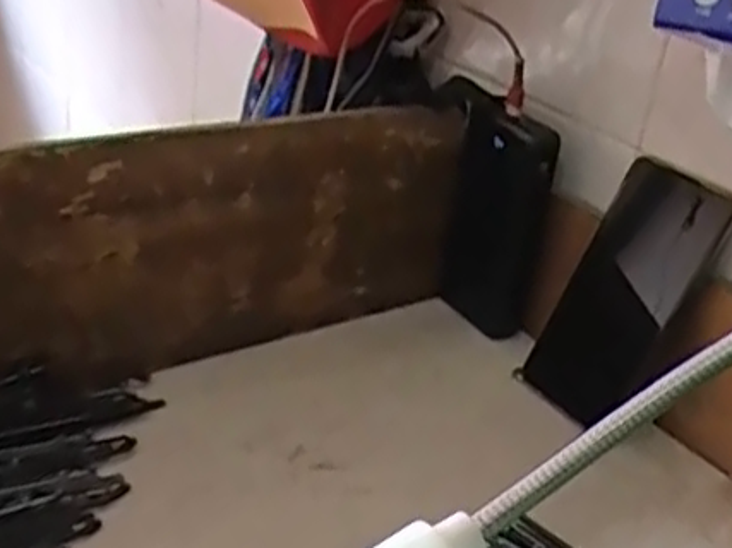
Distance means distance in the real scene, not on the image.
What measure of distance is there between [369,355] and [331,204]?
0.337 feet

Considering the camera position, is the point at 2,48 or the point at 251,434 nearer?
the point at 251,434

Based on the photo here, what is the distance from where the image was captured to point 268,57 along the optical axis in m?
0.847

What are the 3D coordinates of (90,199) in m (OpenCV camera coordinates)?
(-0.153, -0.041, 0.537)

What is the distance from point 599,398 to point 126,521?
1.022 feet

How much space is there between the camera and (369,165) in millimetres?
647

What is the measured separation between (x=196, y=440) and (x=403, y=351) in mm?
160

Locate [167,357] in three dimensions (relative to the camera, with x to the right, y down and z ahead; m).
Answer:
(-0.128, 0.053, 0.624)

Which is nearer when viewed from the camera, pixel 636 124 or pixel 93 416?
pixel 93 416

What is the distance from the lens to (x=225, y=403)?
59.2 centimetres

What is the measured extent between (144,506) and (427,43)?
0.411 meters

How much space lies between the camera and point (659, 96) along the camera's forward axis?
0.603 m

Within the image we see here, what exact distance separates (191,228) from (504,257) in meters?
0.232

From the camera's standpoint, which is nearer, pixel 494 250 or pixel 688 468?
pixel 688 468

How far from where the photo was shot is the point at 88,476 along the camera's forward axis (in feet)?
1.673

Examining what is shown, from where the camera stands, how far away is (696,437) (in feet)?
1.987

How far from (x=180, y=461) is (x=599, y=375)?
0.274 meters

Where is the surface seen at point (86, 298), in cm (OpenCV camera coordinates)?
(-16.4, 1.5, 57.1)

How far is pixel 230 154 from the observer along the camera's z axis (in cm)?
57.7

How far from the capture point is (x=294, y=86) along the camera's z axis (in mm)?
780

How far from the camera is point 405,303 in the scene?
0.723 m

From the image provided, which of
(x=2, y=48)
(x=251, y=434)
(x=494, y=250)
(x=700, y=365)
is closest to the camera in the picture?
(x=700, y=365)

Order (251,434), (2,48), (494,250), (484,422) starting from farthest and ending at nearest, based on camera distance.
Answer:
(2,48) → (494,250) → (484,422) → (251,434)
